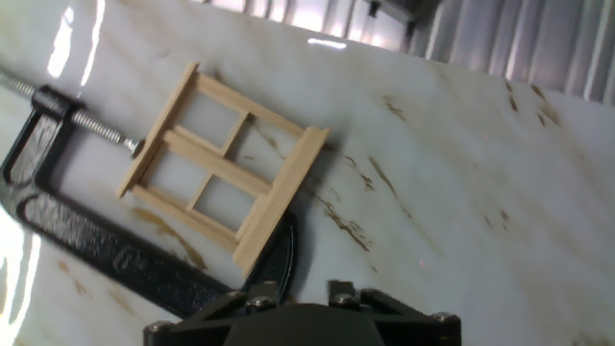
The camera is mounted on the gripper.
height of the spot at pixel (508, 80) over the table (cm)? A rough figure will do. 0
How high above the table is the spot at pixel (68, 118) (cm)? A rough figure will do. 2
